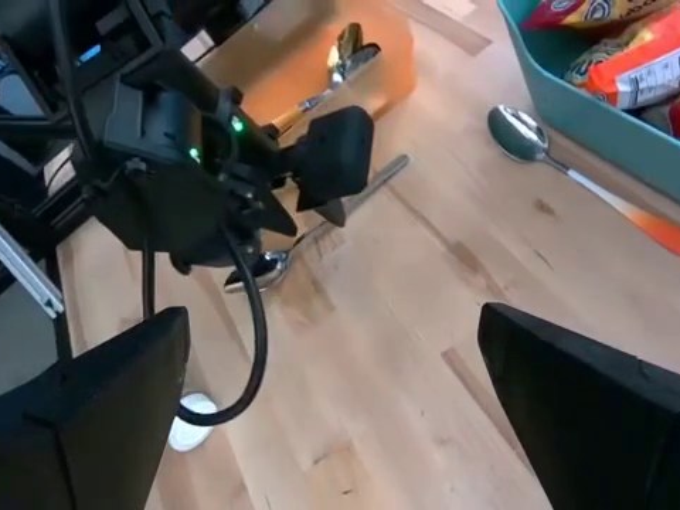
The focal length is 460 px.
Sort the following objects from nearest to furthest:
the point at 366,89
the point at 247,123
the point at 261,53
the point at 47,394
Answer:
the point at 47,394 < the point at 247,123 < the point at 366,89 < the point at 261,53

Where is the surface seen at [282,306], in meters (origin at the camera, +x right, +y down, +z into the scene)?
(-0.051, 0.046, 0.406)

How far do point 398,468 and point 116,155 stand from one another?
0.852ft

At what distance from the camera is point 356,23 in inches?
19.05

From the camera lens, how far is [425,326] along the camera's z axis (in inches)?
13.74

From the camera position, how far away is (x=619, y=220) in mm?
330

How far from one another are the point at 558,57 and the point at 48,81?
0.367m

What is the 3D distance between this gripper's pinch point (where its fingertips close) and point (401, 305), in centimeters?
25.8

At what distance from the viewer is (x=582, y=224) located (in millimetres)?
338

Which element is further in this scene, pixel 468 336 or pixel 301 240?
pixel 301 240

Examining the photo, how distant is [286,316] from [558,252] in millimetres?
217

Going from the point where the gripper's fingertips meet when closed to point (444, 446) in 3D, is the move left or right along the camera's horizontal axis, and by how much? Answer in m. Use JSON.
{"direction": "right", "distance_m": 0.066}

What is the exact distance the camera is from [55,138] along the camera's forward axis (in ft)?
1.610

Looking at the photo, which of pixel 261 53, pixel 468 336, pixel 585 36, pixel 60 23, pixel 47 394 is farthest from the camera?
pixel 261 53

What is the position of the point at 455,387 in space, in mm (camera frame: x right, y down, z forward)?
(78, 90, 322)

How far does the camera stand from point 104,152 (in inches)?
7.71

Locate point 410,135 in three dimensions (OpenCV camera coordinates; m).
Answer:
(0.064, -0.111, 0.435)

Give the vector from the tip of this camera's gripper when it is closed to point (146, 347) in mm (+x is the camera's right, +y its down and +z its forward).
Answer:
(-36, -1, -30)

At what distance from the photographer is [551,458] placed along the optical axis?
0.307ft

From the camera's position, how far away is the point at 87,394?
6.3cm

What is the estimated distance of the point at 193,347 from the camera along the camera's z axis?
423 mm

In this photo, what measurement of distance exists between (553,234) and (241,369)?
0.880 ft

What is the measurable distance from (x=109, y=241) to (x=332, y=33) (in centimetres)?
36.7

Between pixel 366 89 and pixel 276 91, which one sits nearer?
pixel 366 89

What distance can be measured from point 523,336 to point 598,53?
29.4cm

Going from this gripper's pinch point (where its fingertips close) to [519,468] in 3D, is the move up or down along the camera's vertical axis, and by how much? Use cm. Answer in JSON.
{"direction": "down", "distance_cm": 11.1}

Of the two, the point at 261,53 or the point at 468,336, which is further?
the point at 261,53
